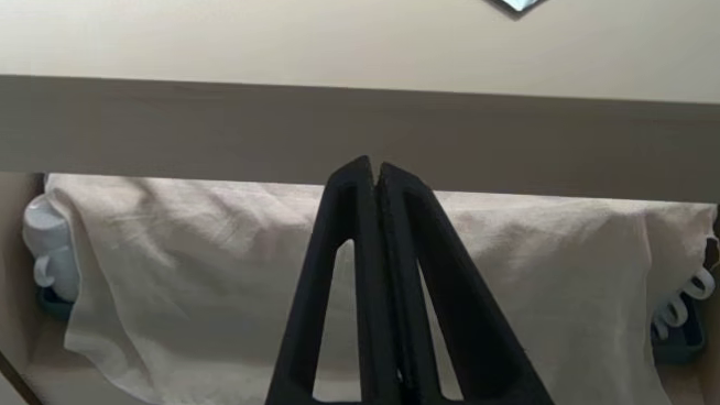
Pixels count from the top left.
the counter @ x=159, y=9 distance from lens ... 19 in
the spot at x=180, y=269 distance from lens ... 31 in
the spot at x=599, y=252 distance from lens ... 29 in
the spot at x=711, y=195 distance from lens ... 20 in
